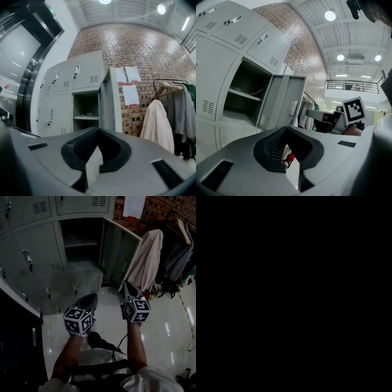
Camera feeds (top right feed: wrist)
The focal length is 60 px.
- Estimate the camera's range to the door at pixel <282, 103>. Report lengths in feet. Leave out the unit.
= 1.1
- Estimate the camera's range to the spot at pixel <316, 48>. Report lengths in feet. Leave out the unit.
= 8.5
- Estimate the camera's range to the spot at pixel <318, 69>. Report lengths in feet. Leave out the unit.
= 8.9
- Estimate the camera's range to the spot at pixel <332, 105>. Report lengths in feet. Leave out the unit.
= 19.1
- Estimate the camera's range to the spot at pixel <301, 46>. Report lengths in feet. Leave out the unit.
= 4.5
